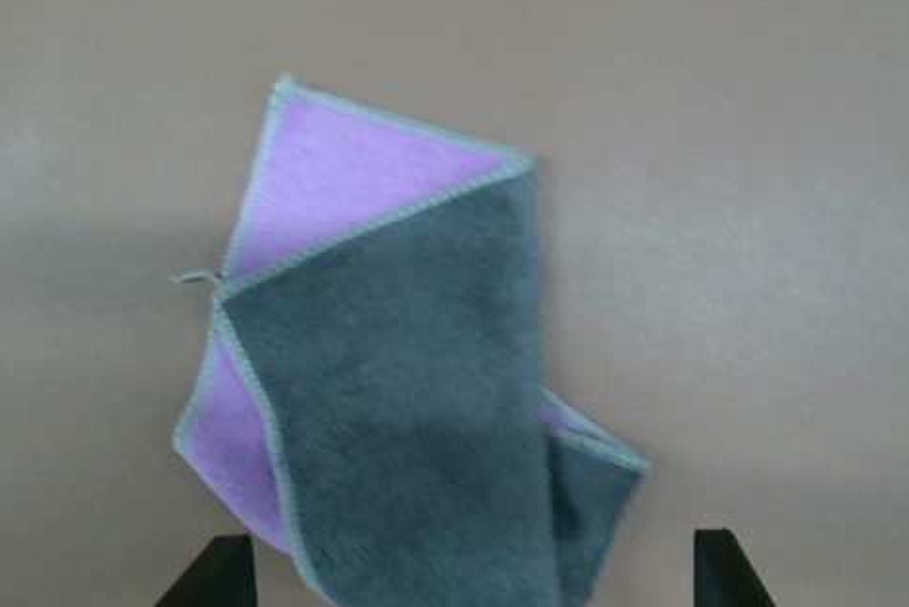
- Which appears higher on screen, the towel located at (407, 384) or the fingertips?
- The towel located at (407, 384)
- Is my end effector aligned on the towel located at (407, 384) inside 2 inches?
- Yes
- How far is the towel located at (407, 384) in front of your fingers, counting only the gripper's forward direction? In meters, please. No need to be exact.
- About 0.11 meters
